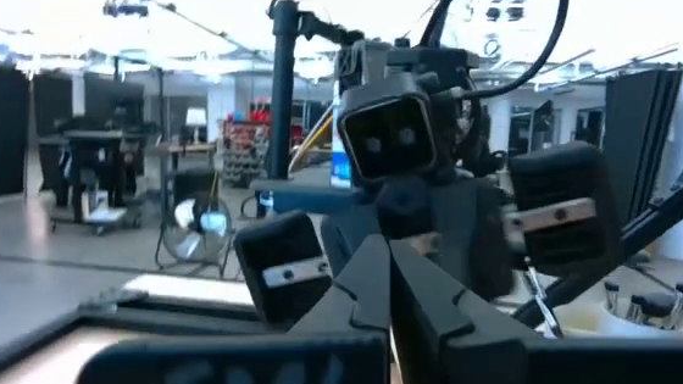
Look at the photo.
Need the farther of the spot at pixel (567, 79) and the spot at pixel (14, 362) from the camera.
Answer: the spot at pixel (567, 79)
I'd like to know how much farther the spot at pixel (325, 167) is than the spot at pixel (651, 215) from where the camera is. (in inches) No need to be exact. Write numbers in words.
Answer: twenty-four inches
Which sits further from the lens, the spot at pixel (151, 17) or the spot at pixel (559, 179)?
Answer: the spot at pixel (151, 17)
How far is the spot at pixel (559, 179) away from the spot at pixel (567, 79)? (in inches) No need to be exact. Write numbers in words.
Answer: one hundred sixty-seven inches
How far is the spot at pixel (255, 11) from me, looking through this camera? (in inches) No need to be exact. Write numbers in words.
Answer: one hundred seventy inches
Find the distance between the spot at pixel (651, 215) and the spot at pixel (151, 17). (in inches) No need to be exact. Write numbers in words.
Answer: two hundred inches
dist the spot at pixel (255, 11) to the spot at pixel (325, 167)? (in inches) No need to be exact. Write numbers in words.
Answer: one hundred fifty-five inches
